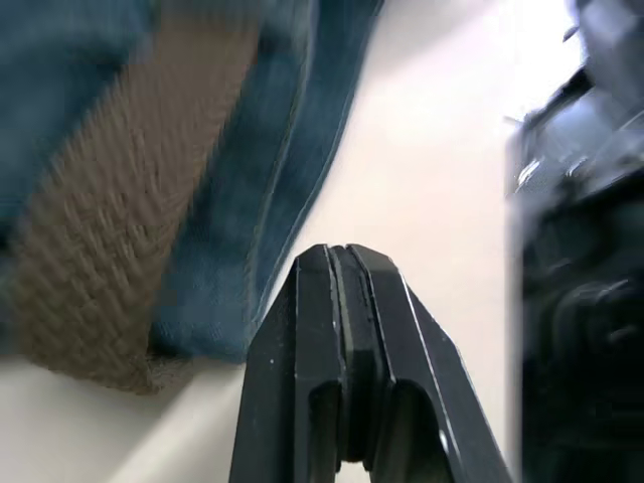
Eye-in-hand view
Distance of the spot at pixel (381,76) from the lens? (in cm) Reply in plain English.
Estimated at 21.7 centimetres.
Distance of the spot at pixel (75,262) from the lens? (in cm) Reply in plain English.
Estimated at 6.8 centimetres.
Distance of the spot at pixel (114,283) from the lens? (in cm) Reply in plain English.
Estimated at 7.0 centimetres.
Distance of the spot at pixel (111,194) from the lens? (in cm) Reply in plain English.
Estimated at 7.1 centimetres.
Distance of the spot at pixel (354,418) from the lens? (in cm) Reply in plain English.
Estimated at 6.1 centimetres.
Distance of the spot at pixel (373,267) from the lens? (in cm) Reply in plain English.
Estimated at 7.5 centimetres.
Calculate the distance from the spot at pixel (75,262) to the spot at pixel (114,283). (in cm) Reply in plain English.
Approximately 0.7 centimetres.
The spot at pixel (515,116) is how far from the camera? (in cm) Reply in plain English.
25.8 centimetres from the camera.
